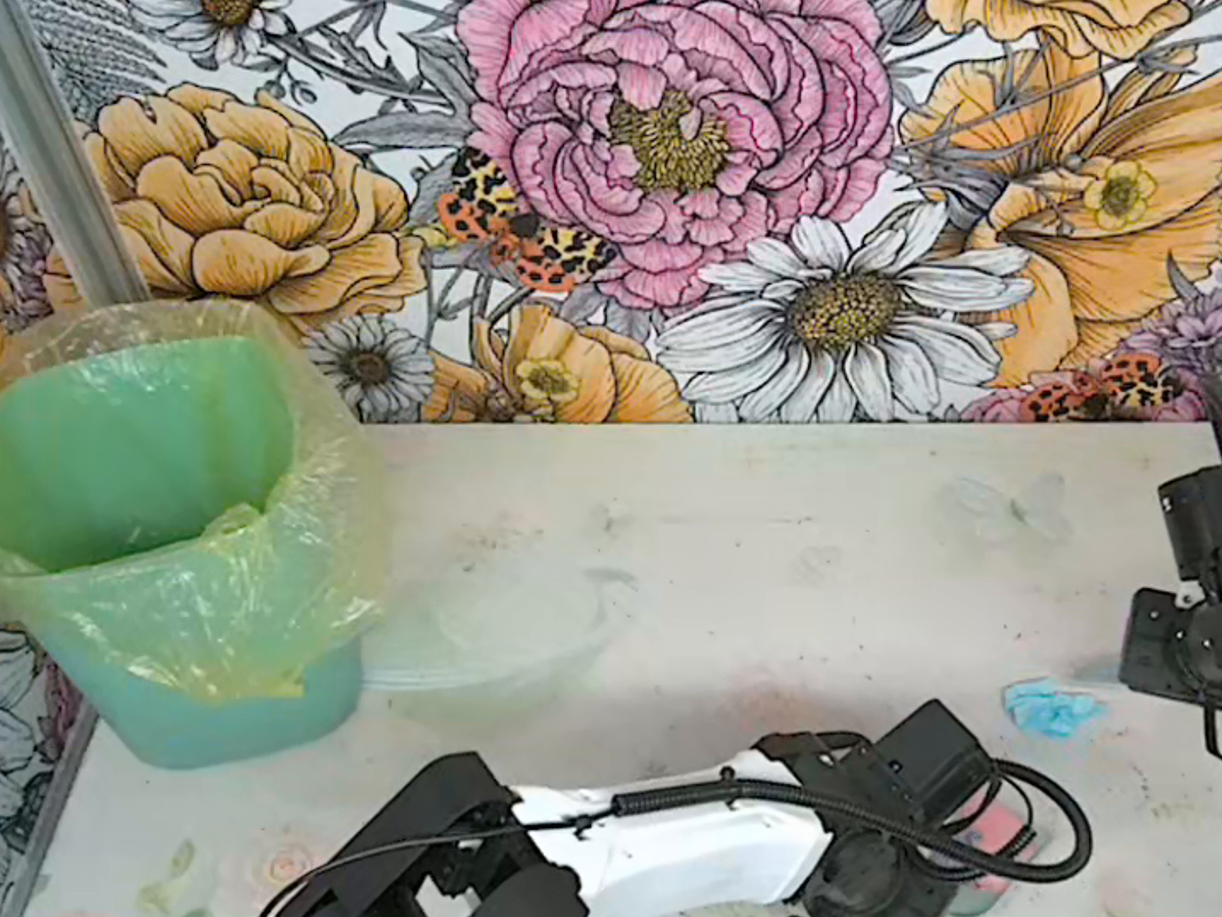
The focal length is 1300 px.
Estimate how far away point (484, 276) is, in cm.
113.0
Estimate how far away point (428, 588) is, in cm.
111.3
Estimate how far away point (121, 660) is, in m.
0.802
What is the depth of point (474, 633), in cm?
108.6
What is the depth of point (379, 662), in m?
1.061
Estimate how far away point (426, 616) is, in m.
1.097
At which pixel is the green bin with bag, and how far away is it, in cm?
(184, 501), 100.0 cm
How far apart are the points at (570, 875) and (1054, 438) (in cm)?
87.3
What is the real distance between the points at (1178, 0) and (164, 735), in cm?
92.5
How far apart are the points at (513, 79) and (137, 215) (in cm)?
34.5
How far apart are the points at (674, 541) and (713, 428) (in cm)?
16.4
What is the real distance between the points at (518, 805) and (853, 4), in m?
0.681
